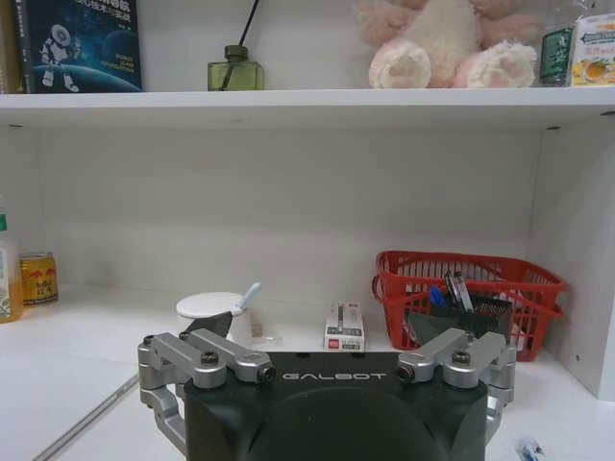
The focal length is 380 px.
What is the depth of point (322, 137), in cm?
67.0
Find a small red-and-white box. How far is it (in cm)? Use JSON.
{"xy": [343, 327], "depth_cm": 56.2}
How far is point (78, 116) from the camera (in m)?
0.565
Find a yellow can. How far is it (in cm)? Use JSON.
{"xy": [38, 278], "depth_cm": 65.6}
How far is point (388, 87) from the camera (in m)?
0.455
